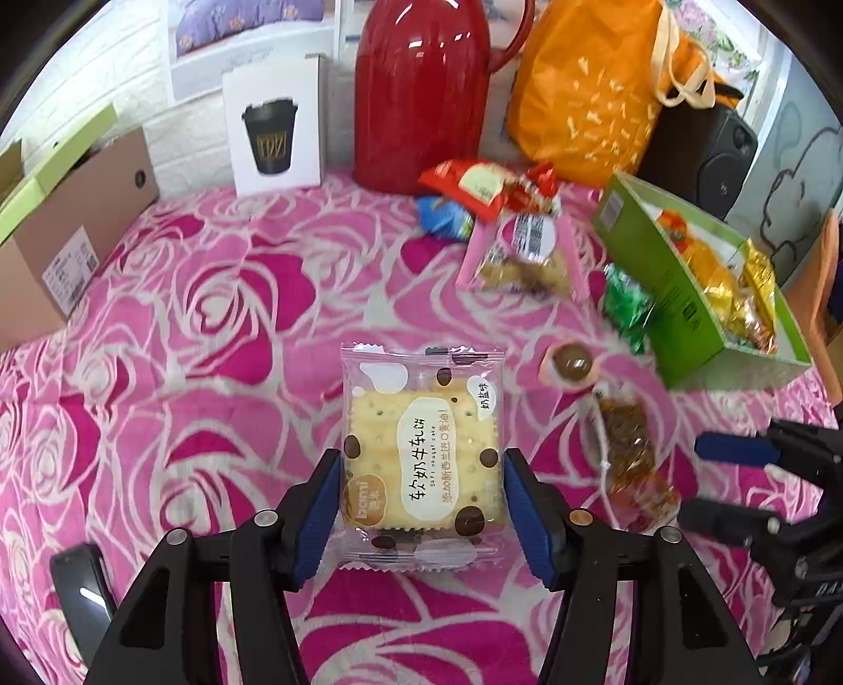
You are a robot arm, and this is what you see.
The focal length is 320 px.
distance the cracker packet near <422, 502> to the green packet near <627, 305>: 195 millimeters
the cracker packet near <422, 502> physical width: 57 millimeters
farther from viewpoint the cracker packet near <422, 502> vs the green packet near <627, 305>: the green packet
